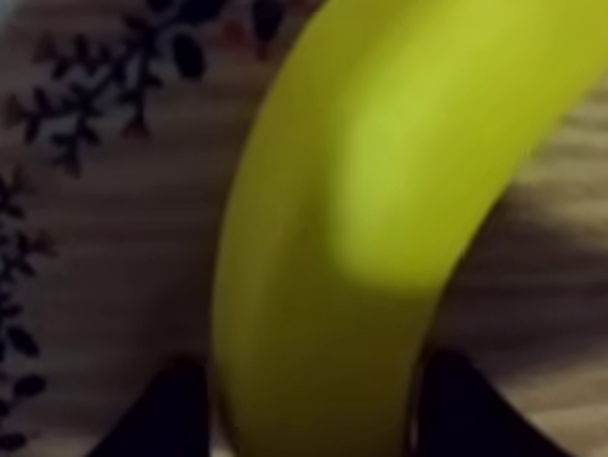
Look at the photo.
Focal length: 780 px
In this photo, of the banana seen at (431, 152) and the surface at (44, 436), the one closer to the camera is the banana seen at (431, 152).
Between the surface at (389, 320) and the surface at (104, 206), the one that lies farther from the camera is the surface at (104, 206).
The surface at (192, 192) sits 0.131 metres from the camera.
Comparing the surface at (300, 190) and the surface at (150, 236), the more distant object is the surface at (150, 236).
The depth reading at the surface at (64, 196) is 0.130 metres.
